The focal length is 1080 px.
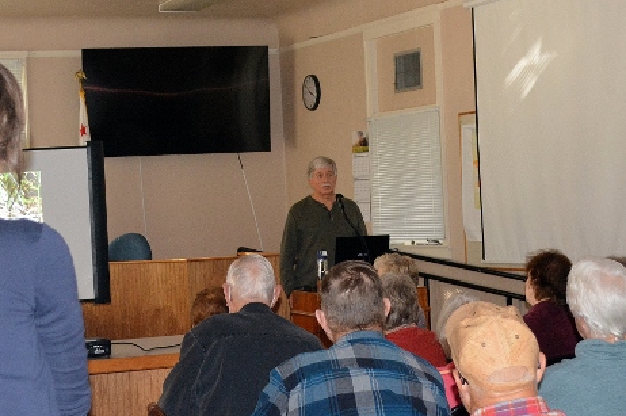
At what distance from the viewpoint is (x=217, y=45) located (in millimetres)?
10982

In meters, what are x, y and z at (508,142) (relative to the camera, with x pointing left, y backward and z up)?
(-1.42, -7.85, 0.47)

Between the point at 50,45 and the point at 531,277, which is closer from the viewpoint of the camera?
the point at 531,277

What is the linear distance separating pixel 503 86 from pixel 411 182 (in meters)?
1.53

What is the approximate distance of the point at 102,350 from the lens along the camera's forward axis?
17.1 ft

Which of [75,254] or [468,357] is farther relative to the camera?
[75,254]

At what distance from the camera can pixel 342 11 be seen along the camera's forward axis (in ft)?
32.8

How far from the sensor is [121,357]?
5.33 meters

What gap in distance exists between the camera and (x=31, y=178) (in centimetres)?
512

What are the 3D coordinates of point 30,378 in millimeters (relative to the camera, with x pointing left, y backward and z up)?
(427, -1630, -258)

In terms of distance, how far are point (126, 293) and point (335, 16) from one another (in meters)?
4.25

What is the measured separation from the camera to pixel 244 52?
10756mm

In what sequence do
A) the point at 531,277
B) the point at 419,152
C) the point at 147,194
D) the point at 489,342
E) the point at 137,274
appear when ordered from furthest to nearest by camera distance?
the point at 147,194, the point at 419,152, the point at 137,274, the point at 531,277, the point at 489,342

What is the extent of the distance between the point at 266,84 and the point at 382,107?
1801mm

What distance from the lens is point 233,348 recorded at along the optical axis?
127 inches

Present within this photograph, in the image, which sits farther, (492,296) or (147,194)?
(147,194)

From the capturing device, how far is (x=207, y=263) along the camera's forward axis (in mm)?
7424

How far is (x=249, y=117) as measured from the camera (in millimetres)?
10833

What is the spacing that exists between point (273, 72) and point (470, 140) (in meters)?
3.49

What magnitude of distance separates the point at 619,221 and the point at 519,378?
5125 mm

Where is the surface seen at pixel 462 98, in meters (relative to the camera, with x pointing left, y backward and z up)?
(-1.17, -8.42, 0.86)

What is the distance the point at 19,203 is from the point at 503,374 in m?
3.53

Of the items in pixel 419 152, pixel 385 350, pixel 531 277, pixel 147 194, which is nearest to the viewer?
pixel 385 350
